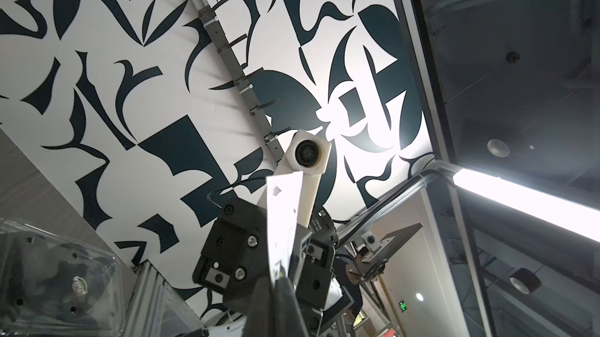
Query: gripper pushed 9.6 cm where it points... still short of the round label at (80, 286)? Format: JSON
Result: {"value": true}
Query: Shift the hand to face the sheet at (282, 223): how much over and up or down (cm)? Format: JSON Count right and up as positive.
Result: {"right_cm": 0.5, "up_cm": 2.0}
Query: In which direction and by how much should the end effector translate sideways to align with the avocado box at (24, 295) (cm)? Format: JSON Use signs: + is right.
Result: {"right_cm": -26.1}
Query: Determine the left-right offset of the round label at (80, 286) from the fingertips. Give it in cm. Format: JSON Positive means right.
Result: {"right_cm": -25.4}
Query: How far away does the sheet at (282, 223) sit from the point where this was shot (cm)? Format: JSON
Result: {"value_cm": 9.9}
